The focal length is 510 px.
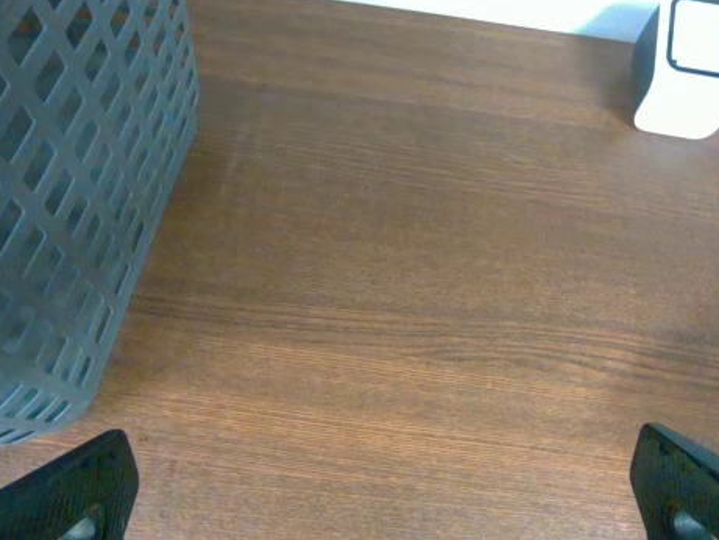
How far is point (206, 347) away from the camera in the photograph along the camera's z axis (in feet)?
1.348

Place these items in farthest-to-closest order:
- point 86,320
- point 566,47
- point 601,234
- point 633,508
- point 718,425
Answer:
point 566,47, point 601,234, point 718,425, point 633,508, point 86,320

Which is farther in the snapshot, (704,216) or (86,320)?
(704,216)

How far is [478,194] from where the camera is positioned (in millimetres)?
487

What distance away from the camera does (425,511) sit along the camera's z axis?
36.2 centimetres

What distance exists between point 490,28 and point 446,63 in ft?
0.275

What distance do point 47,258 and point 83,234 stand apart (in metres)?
0.036

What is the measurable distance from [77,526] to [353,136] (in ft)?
1.530

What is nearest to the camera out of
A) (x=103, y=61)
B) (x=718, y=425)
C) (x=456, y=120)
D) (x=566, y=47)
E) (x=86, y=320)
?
(x=103, y=61)

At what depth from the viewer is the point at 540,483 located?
14.63 inches

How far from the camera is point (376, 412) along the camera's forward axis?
39.2 cm

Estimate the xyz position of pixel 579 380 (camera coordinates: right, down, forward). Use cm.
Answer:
(18.3, 9.1, 40.8)

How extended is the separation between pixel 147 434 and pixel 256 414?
3.13 inches

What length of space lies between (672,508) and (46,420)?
1.176 ft

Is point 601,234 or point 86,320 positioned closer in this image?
point 86,320

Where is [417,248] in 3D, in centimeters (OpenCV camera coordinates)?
(5.3, -1.9, 45.7)

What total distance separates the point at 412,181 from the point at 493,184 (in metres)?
0.081

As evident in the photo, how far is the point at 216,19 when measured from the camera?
0.578 meters

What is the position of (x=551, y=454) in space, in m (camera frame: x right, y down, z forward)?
(0.149, 0.143, 0.381)

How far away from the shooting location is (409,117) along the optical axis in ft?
1.727

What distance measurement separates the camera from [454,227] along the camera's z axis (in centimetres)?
46.9

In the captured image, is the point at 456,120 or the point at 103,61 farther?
the point at 456,120

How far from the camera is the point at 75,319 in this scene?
318 mm
